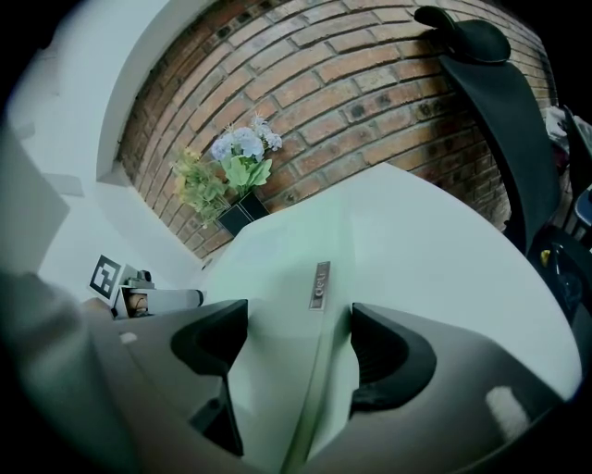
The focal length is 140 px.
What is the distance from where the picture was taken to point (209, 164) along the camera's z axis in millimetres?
284

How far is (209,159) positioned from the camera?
1.173ft

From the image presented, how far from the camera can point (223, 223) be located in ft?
1.062

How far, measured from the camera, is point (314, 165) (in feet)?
1.156

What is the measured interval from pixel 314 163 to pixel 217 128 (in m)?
0.293

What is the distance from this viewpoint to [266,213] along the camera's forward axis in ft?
1.264

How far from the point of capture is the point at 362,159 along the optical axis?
32.8 centimetres

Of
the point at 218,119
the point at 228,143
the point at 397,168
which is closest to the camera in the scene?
the point at 228,143

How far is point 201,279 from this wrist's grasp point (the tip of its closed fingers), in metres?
0.488

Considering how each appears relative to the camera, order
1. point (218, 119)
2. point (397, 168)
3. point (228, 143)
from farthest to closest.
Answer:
point (218, 119), point (397, 168), point (228, 143)

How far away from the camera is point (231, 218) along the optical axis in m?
0.311

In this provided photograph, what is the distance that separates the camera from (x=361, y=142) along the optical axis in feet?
0.992

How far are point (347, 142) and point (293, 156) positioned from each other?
14.4 cm

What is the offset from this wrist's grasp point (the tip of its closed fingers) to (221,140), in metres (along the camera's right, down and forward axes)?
(-0.151, -0.244, 0.128)

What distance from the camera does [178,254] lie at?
0.555m

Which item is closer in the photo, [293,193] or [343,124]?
[343,124]

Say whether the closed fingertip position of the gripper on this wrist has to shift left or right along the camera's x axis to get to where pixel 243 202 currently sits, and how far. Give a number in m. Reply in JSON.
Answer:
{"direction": "left", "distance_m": 0.119}

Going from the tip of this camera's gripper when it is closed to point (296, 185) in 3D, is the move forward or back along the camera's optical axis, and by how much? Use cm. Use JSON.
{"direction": "forward", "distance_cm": 28.4}

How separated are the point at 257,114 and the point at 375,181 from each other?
33.1 cm

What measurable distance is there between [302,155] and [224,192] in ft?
0.761

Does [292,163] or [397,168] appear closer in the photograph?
[397,168]

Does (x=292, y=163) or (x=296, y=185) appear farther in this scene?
(x=296, y=185)

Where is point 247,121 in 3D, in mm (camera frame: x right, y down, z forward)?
(-133, -290, 295)

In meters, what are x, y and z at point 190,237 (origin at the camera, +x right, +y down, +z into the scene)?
(-0.505, 0.020, 0.556)

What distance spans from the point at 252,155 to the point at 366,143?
0.283 metres

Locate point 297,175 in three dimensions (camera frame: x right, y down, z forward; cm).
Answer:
(-0.3, -16.1, 37.3)

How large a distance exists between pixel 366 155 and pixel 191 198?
49.9cm
